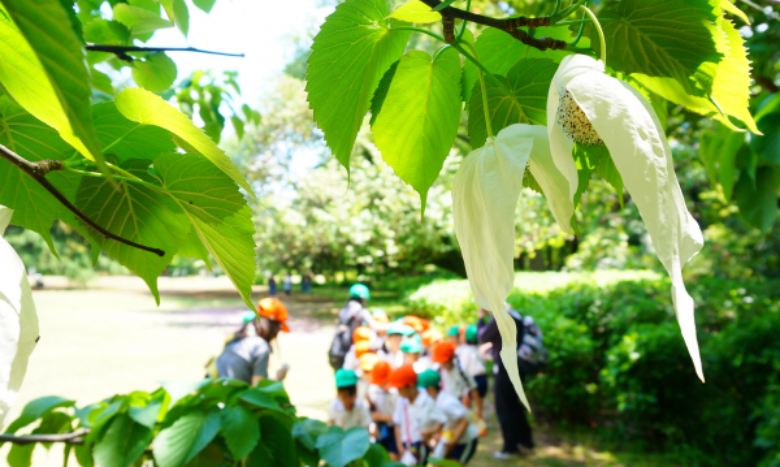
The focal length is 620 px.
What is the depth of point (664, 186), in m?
0.850
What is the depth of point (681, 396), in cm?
475.2
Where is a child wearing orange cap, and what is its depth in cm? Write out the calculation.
Pixel: (382, 406)
Opposite edges: (378, 360), (391, 459)
Size in the image = √((391 - 378)² + (459 - 360)²) = 100 px
Physical size ≈ 75.5 cm
Distance = focal length · physical size / size in the image = 620 · 75.5 / 100 = 468.1 cm
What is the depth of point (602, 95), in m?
0.866
